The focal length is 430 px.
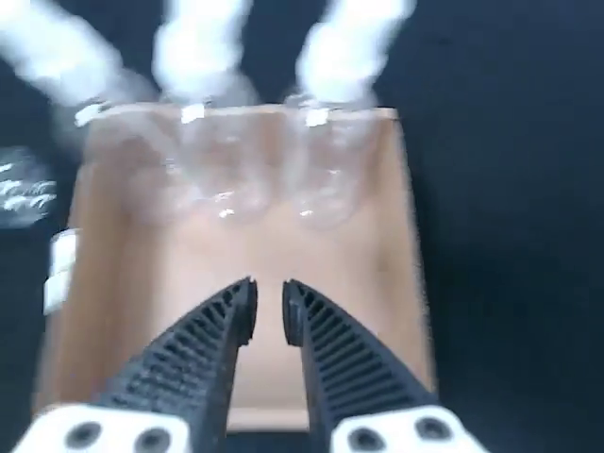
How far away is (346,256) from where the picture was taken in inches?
9.25

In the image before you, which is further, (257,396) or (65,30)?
(257,396)

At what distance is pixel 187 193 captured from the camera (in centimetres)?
24.6

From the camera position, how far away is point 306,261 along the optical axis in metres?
0.234

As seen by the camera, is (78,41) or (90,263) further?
(90,263)

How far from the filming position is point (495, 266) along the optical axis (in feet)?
0.777

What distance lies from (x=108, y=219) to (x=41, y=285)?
56 millimetres

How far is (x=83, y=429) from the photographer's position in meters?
0.075

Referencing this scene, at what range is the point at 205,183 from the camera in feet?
0.811

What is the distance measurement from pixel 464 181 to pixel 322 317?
177 mm

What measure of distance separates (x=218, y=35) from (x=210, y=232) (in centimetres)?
12.6

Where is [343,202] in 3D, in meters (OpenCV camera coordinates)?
(0.027, -0.010, 0.245)

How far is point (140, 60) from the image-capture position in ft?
0.926

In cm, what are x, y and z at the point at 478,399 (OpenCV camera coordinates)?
(9.2, 9.0, 21.7)

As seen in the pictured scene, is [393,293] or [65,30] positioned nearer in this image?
[65,30]

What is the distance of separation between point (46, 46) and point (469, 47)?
0.250 meters

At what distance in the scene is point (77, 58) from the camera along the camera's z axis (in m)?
0.148

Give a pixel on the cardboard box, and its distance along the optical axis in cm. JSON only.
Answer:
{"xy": [405, 254], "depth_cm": 20.2}
